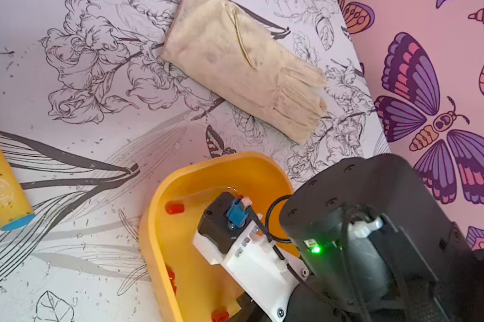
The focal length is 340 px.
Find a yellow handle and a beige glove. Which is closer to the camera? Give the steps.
Yellow handle: pixel (12, 212), depth ≈ 24.9 cm
Beige glove: pixel (218, 44), depth ≈ 42.8 cm
Compare the depths: 24.9 < 42.8
Closer: yellow handle
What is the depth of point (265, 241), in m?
0.249
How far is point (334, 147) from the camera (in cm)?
51.6
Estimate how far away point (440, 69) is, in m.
0.565
